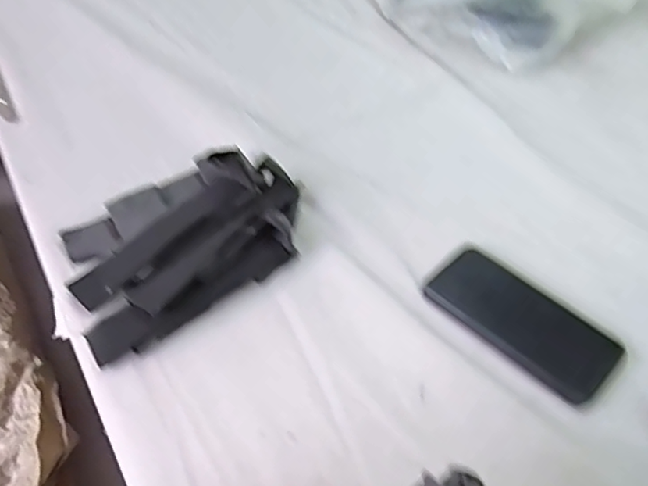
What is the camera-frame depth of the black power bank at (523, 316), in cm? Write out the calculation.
Edge pixels: (445, 265), (603, 383)
Physical size across the line of sight ≈ 17.2 cm
Apparent size = sqrt((603 - 445)^2 + (383 - 265)^2) = 197 px
Focal length ≈ 550 px
Distance = focal length * physical size / apparent size = 550 * 17.2 / 197 = 48.0 cm
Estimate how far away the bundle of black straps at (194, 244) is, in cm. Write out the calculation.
Edge pixels: (79, 303), (291, 178)
Physical size across the line of sight ≈ 23.0 cm
Apparent size = sqrt((291 - 79)^2 + (303 - 178)^2) = 246 px
Distance = focal length * physical size / apparent size = 550 * 23.0 / 246 = 51.4 cm
